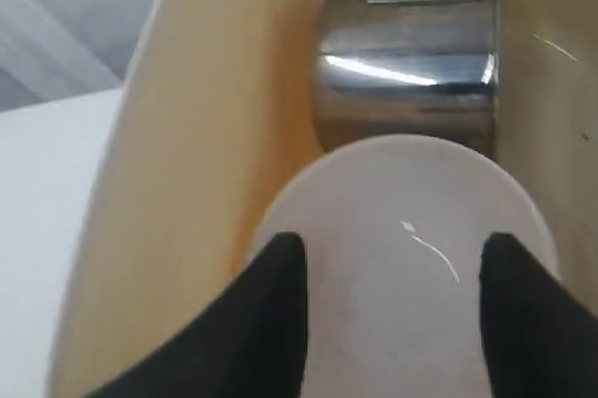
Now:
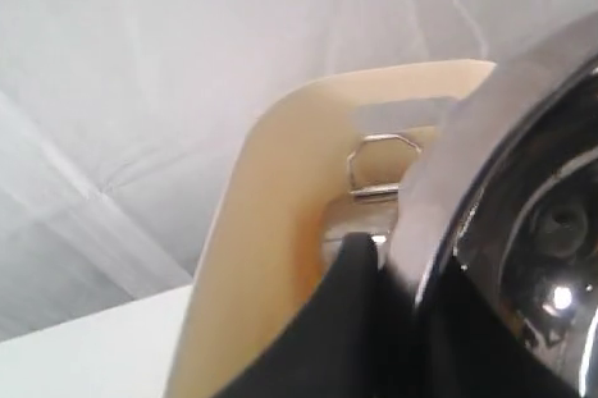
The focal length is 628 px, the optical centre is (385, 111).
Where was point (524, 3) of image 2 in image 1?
out of view
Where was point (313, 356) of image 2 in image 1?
on the gripper
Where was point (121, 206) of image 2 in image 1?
out of view
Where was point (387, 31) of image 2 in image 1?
out of view
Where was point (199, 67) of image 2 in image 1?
out of view
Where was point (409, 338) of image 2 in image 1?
on the gripper
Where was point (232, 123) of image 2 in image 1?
out of view
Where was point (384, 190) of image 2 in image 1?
out of view
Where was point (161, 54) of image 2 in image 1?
out of view
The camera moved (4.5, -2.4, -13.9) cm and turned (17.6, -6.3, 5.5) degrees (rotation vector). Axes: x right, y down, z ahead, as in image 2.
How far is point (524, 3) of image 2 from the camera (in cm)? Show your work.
In image 1: out of view, so can't triangulate
Depth by eye ≈ 45.9 cm
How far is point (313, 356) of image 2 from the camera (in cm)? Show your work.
In image 1: it moves with the camera, so can't triangulate
Depth by eye ≈ 7.5 cm
